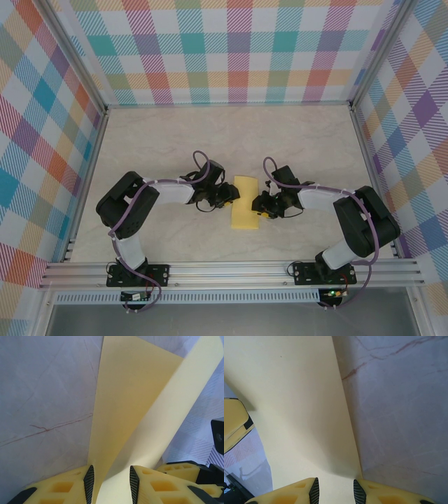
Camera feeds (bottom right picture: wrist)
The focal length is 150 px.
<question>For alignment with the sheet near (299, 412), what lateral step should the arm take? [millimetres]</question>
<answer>Close to 25 millimetres to the left.</answer>
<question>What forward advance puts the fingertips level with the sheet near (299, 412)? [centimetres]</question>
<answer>About 2 centimetres, forward only.</answer>
